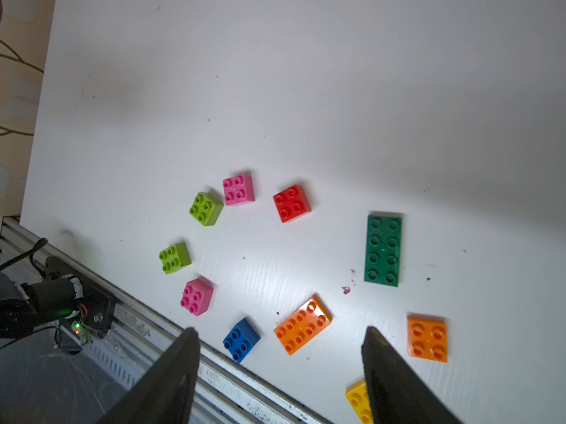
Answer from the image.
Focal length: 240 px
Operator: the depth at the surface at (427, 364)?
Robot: 23.7 cm
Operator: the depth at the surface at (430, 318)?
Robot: 23.7 cm
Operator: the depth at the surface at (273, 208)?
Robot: 29.4 cm
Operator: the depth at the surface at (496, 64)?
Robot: 22.2 cm
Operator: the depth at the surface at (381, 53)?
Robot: 25.6 cm
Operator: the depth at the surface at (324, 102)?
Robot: 27.5 cm
